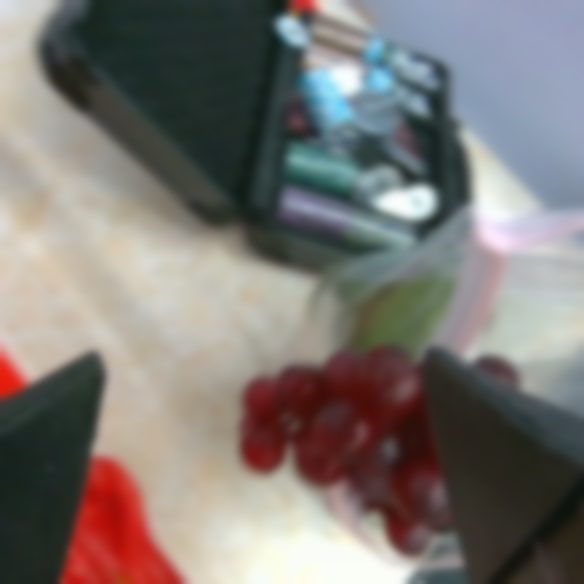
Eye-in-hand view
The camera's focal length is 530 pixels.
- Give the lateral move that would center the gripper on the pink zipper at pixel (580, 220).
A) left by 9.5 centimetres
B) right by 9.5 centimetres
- B) right by 9.5 centimetres
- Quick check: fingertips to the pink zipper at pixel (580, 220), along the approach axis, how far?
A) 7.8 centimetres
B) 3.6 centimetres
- B) 3.6 centimetres
